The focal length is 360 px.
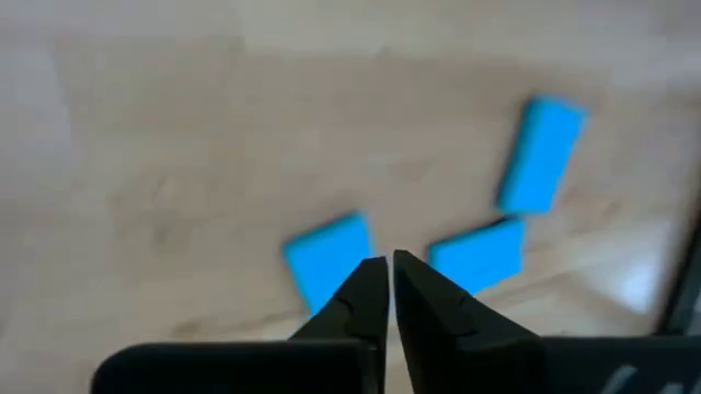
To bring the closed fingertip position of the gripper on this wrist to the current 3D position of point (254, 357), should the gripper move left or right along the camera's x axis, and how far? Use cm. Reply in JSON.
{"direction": "left", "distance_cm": 2.0}

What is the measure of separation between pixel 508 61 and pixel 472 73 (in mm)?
42

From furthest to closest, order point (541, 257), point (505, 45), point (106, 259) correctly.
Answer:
point (541, 257)
point (505, 45)
point (106, 259)

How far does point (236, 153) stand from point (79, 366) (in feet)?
0.541

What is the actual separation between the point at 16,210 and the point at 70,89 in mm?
69

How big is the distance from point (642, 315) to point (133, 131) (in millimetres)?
772

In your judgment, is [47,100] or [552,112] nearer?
[47,100]

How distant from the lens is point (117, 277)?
21.4cm

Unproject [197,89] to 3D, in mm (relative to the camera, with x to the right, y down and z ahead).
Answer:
(-89, -64, 202)

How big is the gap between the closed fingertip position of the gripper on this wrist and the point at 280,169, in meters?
0.148

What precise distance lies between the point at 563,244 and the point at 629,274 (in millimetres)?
204

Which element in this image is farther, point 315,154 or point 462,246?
point 462,246

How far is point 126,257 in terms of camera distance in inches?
8.37

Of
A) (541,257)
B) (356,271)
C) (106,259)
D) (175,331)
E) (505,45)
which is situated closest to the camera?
(356,271)

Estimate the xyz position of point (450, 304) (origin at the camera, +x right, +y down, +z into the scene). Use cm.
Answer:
(1.9, 2.0, 6.9)

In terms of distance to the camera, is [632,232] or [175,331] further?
[632,232]

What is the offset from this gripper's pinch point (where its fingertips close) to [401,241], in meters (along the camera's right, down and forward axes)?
(0.032, 0.016, 0.198)

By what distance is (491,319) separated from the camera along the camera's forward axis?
0.210ft

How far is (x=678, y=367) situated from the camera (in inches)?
1.38

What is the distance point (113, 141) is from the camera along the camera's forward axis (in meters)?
0.192

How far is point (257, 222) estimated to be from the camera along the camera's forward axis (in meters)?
0.244

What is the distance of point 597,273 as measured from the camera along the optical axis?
1.605ft

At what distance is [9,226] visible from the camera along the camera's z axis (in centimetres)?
18.3

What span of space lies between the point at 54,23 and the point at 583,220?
0.512m

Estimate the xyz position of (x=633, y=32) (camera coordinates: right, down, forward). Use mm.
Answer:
(291, -175, 364)

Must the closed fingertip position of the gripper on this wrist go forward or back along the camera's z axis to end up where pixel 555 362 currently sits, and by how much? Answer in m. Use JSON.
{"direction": "back", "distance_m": 0.075}

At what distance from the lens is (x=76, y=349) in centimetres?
21.5
